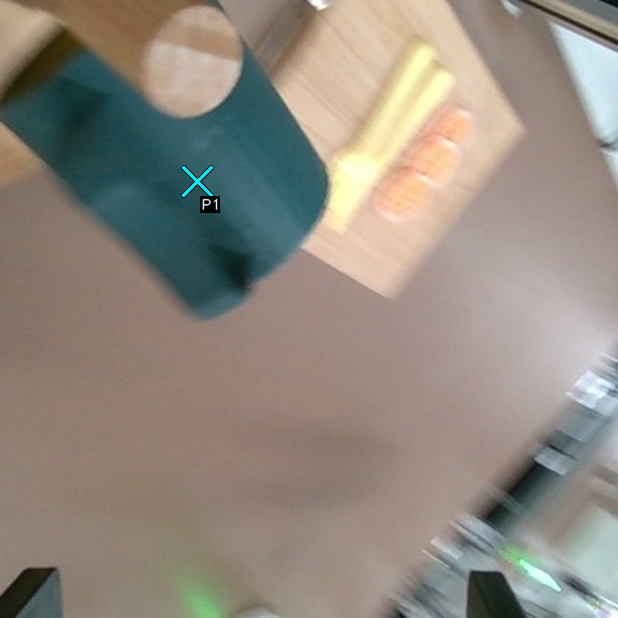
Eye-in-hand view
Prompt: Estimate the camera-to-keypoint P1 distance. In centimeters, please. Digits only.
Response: 21.6

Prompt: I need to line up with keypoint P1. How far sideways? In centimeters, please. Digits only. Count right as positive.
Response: -2.4

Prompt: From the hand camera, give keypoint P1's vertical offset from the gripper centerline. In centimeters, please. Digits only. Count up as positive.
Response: 11.0

